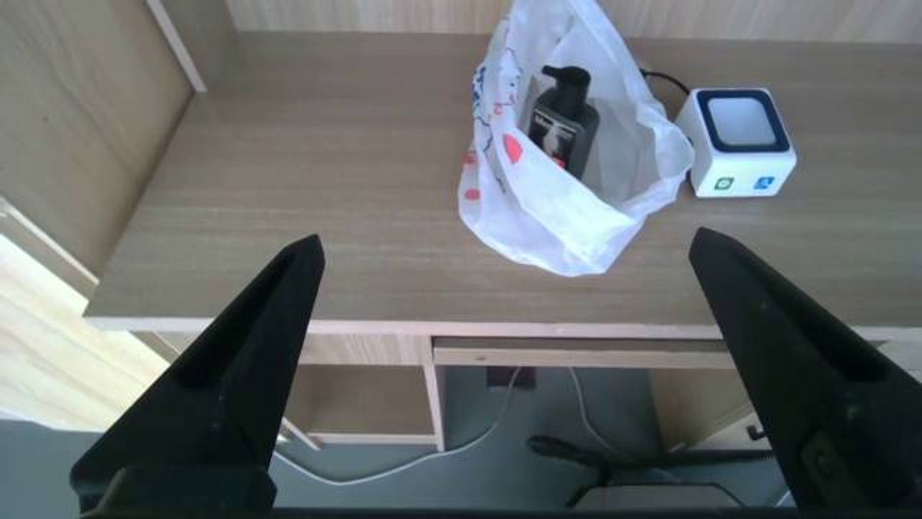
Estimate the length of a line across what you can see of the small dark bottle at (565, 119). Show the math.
Actual span ≈ 6.2 cm
Edge pixels: (533, 111), (597, 127)
Span in pixels = √((597 − 533)² + (127 − 111)²) = 66 px
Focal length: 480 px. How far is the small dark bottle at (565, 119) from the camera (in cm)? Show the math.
Depth = focal length × actual span ÷ span in pixels = 480 × 6.2 ÷ 66 = 45.1 cm
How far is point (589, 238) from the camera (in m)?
0.407
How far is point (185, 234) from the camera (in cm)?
47.8
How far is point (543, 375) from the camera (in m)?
1.114
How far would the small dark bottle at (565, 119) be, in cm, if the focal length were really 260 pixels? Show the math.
Depth = focal length × actual span ÷ span in pixels = 260 × 6.2 ÷ 66 = 24.4 cm
